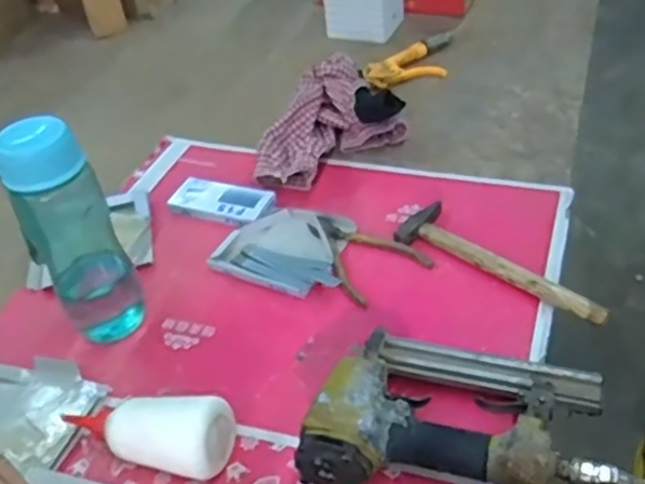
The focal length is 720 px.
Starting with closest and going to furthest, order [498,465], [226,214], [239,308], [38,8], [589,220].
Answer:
[498,465]
[239,308]
[226,214]
[38,8]
[589,220]

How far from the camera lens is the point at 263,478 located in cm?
60.9

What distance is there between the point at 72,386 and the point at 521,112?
2.212 ft

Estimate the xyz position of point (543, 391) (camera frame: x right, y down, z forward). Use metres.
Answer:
(0.191, 0.129, 0.608)

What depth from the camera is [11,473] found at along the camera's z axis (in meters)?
0.519

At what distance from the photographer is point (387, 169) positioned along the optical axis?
3.054 feet

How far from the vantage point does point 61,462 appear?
25.49 inches

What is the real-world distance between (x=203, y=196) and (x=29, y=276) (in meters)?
0.214

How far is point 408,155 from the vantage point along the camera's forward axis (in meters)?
0.944

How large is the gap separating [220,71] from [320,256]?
1.848ft

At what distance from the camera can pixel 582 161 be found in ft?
6.304

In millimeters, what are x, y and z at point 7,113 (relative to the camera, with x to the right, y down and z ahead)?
(-485, -199, 1149)

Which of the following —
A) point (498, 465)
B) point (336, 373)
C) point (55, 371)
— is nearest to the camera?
point (498, 465)

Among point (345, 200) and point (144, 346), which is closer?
point (144, 346)

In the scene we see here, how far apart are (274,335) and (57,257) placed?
22.3 cm

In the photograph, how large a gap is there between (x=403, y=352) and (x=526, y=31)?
2.601 ft

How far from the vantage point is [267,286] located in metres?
0.784

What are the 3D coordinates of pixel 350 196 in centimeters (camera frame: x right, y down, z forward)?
(3.6, -5.8, 90.4)

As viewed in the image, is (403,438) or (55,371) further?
(55,371)

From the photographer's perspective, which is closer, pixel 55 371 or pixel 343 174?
pixel 55 371

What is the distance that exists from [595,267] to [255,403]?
3.605 ft

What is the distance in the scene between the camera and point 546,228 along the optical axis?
2.653 ft

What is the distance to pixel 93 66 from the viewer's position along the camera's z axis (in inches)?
47.54
